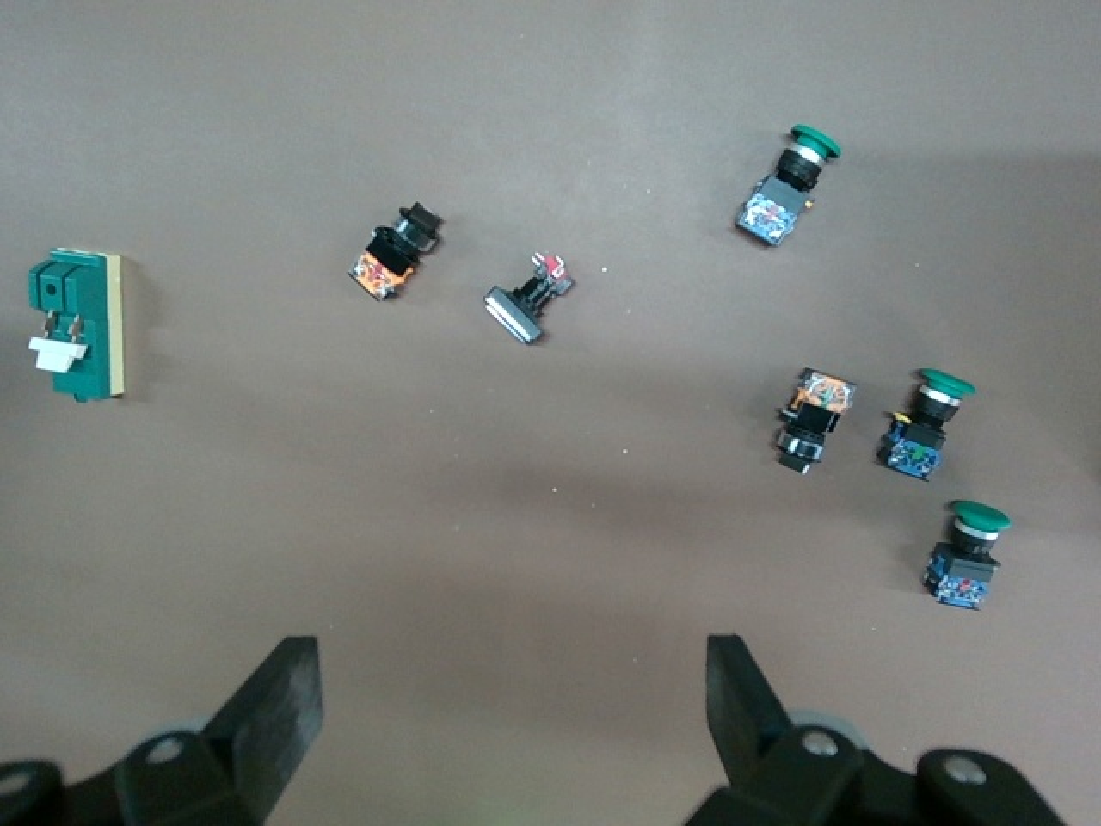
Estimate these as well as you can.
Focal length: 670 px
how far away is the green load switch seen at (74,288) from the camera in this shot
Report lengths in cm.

52.0

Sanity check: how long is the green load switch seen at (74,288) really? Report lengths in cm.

12.4

